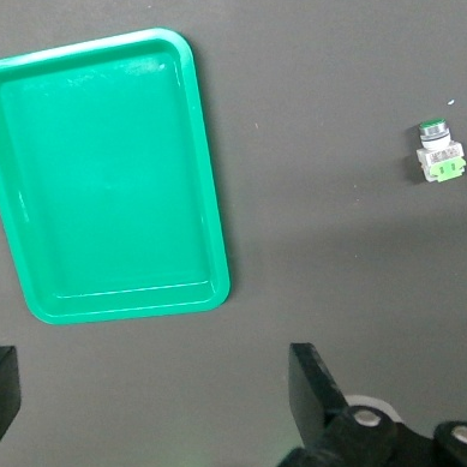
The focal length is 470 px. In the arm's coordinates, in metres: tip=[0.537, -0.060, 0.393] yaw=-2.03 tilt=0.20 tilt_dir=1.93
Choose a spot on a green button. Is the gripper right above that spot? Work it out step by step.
Green button: pixel (439, 156)
Where the gripper would land: (223, 173)
Error right in the picture ~ 0.229 m
Error up in the picture ~ 0.025 m
Picture right, in the arm's axes = (cos(yaw), sin(yaw)) = (cos(-2.03), sin(-2.03)) = (-0.443, -0.896)
Picture up, in the arm's axes = (-sin(yaw), cos(yaw)) = (0.896, -0.443)
Move = error right * picture right + error up * picture up = 0.229 * (-0.443, -0.896) + 0.025 * (0.896, -0.443) = (-0.079, -0.216) m
Target = tip + move = (0.537, -0.060) + (-0.079, -0.216) = (0.458, -0.276) m
Length of the move = sqrt((-0.079)**2 + (-0.216)**2) = 0.230 m
Lined up (within 0.02 m)? 0.230 >= 0.02, so no
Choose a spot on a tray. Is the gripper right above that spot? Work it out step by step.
Tray: pixel (103, 183)
Where the gripper would land: (223, 173)
Error right in the picture ~ -0.145 m
Error up in the picture ~ -0.012 m
Picture right, in the arm's axes = (cos(yaw), sin(yaw)) = (cos(-2.03), sin(-2.03)) = (-0.443, -0.896)
Picture up, in the arm's axes = (-sin(yaw), cos(yaw)) = (0.896, -0.443)
Move = error right * picture right + error up * picture up = -0.145 * (-0.443, -0.896) + (-0.012) * (0.896, -0.443) = (0.053, 0.135) m
Target = tip + move = (0.537, -0.060) + (0.053, 0.135) = (0.590, 0.075) m
Length of the move = sqrt(0.053**2 + 0.135**2) = 0.145 m
Lined up (within 0.02 m)? 0.145 >= 0.02, so no
